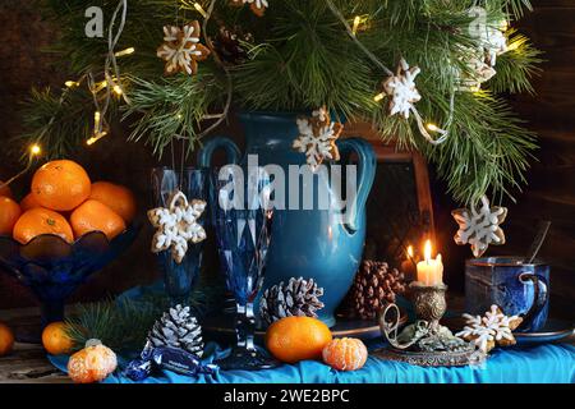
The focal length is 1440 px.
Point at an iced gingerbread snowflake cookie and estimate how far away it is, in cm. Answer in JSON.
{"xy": [176, 225], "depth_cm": 146.7}
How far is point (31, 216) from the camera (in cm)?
158.0
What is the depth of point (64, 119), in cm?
165.9
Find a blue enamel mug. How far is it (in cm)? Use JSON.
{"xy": [509, 289], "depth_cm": 155.7}
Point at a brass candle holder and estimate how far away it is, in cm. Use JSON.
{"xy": [426, 332], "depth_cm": 151.1}
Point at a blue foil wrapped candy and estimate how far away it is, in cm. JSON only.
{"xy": [166, 363], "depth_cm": 145.6}
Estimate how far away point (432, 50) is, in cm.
149.0
